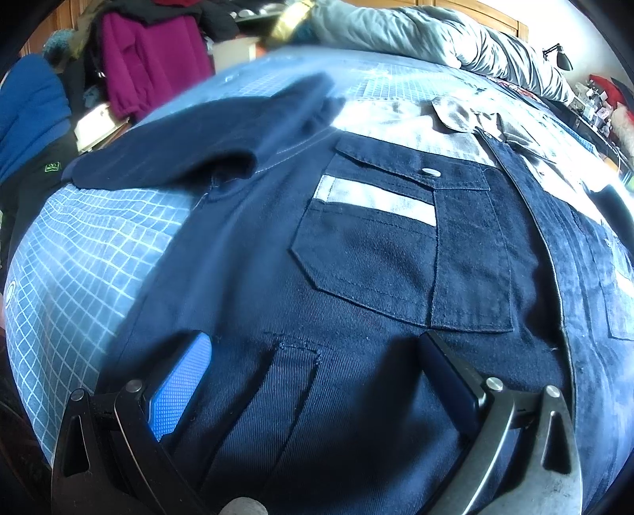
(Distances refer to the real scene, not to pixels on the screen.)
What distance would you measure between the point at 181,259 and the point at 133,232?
6.6cm

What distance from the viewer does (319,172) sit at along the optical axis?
18.3 centimetres

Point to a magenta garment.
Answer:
(149,64)

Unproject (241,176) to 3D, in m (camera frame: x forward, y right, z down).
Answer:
(0.158, -0.052, -0.060)

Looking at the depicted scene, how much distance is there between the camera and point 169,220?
16.0 centimetres

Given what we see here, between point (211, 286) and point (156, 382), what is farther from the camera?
point (211, 286)

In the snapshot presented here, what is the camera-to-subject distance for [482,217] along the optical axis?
0.15 metres

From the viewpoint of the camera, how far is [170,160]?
0.632ft

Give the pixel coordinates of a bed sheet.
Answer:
(79, 258)

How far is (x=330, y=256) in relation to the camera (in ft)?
0.46

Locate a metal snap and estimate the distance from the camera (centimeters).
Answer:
(431, 171), 18.4 centimeters

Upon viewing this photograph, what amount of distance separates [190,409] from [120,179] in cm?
25.7

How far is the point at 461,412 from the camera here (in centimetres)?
6.1

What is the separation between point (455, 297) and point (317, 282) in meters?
0.08

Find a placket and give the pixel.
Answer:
[552, 245]

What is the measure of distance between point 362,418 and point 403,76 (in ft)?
2.11

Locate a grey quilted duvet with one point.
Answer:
[436,35]

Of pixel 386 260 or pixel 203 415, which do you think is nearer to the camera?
pixel 203 415

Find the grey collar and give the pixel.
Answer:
(455, 112)

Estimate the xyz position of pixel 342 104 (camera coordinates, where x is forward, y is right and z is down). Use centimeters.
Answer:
(28.0, 3.7, -21.4)

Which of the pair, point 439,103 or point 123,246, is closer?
point 123,246

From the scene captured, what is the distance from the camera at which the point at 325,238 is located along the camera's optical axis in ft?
0.48

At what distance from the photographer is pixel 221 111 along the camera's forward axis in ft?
0.81
